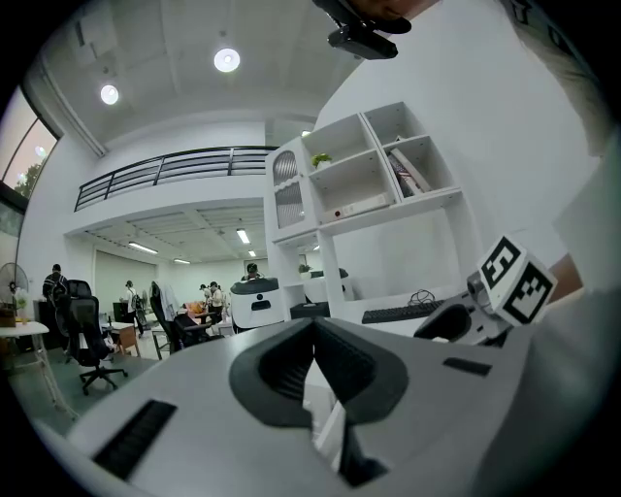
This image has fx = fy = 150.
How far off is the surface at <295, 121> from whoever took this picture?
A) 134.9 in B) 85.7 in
A
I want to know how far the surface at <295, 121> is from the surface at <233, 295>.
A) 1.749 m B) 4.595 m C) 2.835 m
B
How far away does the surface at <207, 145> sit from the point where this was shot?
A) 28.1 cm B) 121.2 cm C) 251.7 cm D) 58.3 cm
C
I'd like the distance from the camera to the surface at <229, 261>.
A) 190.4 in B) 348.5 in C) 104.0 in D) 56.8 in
A
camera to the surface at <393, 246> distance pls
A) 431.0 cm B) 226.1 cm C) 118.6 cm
C
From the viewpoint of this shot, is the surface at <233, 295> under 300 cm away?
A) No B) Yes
B
